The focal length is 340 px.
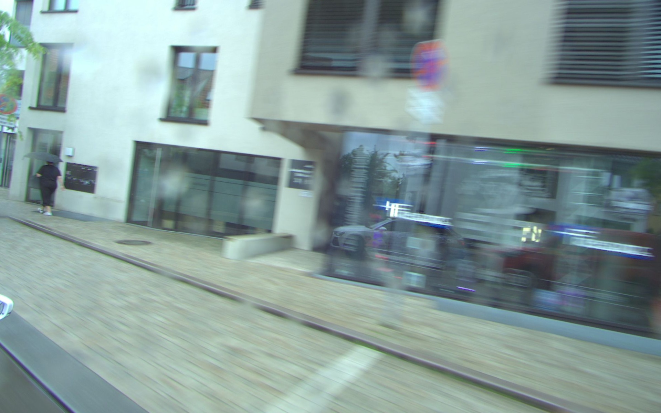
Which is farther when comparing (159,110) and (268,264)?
(159,110)

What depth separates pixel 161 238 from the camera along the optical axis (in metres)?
9.29

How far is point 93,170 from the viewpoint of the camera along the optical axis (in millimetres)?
11903

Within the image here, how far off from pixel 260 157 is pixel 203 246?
3.15 meters

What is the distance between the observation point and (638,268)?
28.5 feet

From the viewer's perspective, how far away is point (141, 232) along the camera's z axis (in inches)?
396

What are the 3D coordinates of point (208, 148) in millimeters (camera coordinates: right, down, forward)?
(-3861, -2042, 10643)

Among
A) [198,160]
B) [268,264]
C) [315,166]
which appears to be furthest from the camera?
[198,160]

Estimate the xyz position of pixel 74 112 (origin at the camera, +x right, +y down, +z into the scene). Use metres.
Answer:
(-9.31, -3.61, 12.29)

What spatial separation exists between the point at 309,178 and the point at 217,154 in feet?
10.7

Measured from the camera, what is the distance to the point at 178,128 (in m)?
11.0

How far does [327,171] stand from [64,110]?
34.5 ft

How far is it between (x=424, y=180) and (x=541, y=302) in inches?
105

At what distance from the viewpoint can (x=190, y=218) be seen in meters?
12.8

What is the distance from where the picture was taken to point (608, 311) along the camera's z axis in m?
5.47

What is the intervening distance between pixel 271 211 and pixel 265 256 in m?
2.33

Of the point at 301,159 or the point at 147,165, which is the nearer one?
the point at 301,159

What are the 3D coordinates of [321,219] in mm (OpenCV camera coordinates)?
(-312, 113, 10292)

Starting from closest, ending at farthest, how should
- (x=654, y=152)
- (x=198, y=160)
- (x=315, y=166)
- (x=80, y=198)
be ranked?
(x=654, y=152) < (x=315, y=166) < (x=80, y=198) < (x=198, y=160)

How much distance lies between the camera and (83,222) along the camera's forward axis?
10612 mm

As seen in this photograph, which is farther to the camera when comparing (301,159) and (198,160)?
(198,160)

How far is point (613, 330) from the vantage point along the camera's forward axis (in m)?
5.16

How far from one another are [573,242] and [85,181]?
14.3 m
